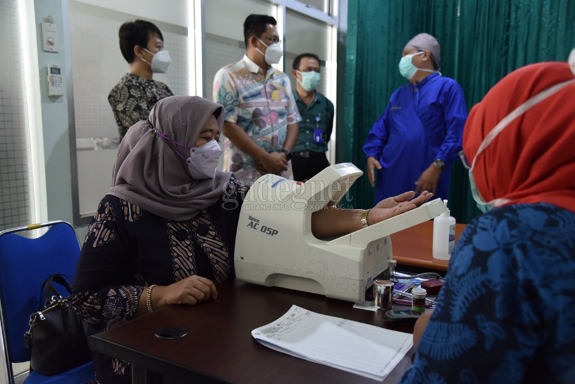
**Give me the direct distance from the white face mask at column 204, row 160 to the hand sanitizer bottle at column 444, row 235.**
67.8 cm

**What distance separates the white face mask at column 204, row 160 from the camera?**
159.4 cm

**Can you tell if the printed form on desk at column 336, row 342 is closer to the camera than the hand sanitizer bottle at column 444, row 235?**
yes

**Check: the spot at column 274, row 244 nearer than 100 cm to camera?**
no

